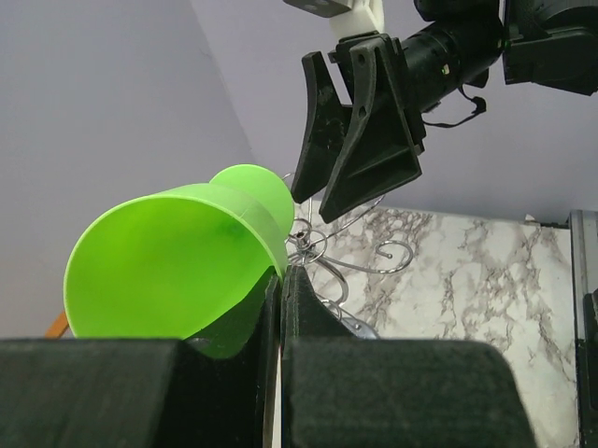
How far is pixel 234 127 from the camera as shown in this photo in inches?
36.17

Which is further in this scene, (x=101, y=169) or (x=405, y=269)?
(x=405, y=269)

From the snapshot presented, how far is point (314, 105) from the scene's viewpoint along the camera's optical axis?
0.980ft

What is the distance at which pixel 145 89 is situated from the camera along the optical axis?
0.669m

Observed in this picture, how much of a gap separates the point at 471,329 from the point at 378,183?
1.626ft

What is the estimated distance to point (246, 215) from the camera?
13.4 cm

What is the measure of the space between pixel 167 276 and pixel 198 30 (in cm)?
74.5

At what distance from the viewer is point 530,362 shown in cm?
58.9

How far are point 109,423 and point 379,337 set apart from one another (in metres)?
0.695

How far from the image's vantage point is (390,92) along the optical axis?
0.788 ft

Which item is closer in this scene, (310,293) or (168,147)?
(310,293)

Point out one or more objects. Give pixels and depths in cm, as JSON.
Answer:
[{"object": "bowl", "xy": [177, 271], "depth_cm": 18.8}]

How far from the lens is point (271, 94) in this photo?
83.6cm

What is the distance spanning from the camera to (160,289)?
179mm

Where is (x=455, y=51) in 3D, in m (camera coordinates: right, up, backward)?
(0.114, 0.132, -0.270)

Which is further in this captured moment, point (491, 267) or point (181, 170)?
point (181, 170)

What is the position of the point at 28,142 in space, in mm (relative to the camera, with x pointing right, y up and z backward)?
(-388, 123, -513)

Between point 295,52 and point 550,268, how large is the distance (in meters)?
0.651
